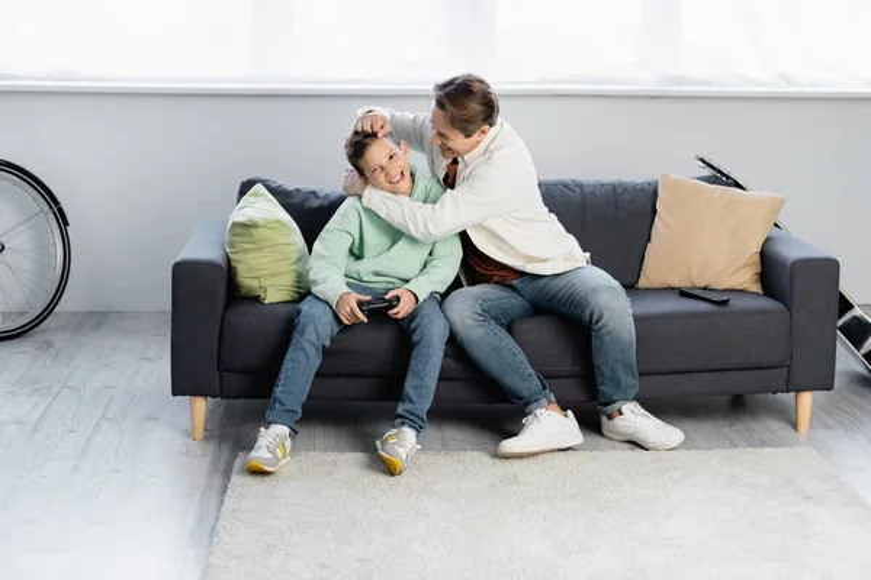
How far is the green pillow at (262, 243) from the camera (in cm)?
370.5
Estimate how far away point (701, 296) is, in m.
3.79
